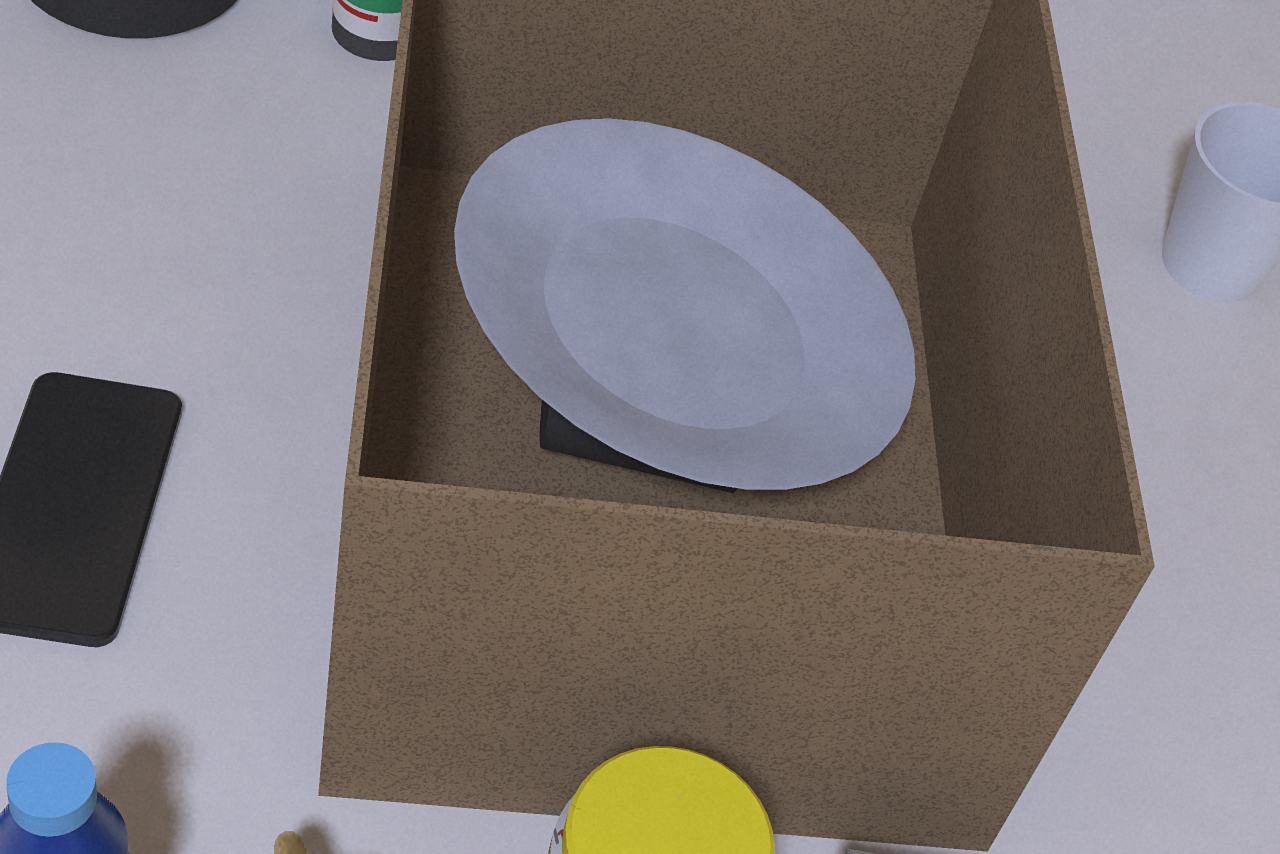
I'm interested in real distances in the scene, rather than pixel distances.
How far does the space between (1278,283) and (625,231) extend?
428 mm

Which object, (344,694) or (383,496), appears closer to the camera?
(383,496)

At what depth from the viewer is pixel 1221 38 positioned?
136.9cm

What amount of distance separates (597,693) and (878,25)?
1.377 ft

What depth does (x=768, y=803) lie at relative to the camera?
0.920m

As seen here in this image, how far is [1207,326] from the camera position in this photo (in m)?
1.194

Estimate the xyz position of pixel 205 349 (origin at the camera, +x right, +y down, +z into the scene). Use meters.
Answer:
(-0.219, -0.039, 1.067)

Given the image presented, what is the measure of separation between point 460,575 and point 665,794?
112 millimetres

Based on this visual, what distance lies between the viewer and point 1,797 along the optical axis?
89.3cm

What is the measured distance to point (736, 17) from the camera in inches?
42.87

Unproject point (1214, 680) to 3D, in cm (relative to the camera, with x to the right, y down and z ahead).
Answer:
(28.1, 12.4, 103.5)

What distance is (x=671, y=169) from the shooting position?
105.2 cm

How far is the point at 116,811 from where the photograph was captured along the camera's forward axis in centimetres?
77.6

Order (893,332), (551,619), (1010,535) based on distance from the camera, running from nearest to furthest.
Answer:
(551,619) < (1010,535) < (893,332)

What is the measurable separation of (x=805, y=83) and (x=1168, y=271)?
254mm

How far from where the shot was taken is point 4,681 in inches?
36.54

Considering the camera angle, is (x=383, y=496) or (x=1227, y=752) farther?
(x=1227, y=752)
